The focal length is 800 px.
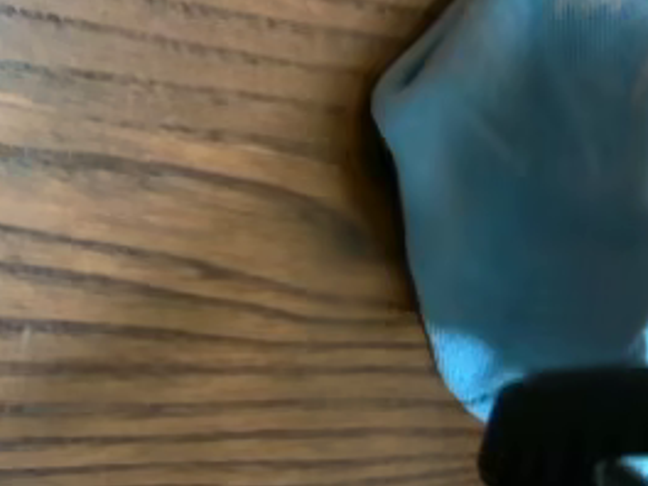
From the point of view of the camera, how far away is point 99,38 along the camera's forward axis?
0.356 feet

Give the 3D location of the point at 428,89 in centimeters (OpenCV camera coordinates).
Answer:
(1.7, -2.6, 14.8)

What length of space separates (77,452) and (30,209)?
0.118 ft

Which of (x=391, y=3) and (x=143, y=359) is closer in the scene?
(x=143, y=359)

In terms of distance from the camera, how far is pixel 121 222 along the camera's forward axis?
11.3 cm

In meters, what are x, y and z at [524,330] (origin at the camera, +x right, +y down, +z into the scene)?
(0.037, 0.017, 0.162)

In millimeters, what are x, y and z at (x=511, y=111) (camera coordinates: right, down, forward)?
(32, -23, 155)

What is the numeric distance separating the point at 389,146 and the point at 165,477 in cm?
7.0

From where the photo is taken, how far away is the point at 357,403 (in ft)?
0.509

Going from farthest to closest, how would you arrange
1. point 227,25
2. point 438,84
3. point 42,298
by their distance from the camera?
point 438,84
point 227,25
point 42,298

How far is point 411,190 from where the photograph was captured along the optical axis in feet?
0.494

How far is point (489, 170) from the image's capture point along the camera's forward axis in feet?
0.509

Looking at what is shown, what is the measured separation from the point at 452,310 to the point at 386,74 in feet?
0.155

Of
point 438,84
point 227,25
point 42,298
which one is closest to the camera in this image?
point 42,298

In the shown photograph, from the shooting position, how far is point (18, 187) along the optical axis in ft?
0.329

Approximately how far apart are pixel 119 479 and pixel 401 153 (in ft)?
0.245

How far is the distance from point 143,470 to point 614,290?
0.091m

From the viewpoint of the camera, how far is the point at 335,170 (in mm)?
146

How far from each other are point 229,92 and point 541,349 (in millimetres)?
79

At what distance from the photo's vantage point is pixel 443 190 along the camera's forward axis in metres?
0.153

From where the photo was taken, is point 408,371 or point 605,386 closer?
point 605,386

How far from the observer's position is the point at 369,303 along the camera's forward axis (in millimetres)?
155

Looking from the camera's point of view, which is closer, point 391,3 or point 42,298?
point 42,298
